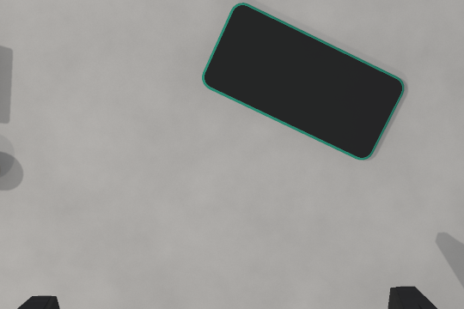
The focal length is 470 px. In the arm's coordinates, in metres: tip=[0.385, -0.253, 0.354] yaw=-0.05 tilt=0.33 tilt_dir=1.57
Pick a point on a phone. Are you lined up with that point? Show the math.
Phone: pixel (302, 81)
Spot straight below the gripper: (255, 160)
Gap right in the picture ≈ 0.036 m
Gap up in the picture ≈ 0.060 m
Picture right, in the arm's axes = (cos(yaw), sin(yaw)) = (cos(-0.05), sin(-0.05)) = (0.999, -0.050)
Picture up, in the arm's axes = (-sin(yaw), cos(yaw)) = (0.050, 0.999)
Move = gap right * picture right + gap up * picture up = 0.036 * (0.999, -0.050) + 0.060 * (0.050, 0.999) = (0.039, 0.058) m
Target = tip + move = (0.385, -0.253) + (0.039, 0.058) = (0.424, -0.195) m
Distance to move = sqrt(0.039^2 + 0.058^2) = 0.070 m
Lined up (within 0.02 m)? 0.070 >= 0.02, so no
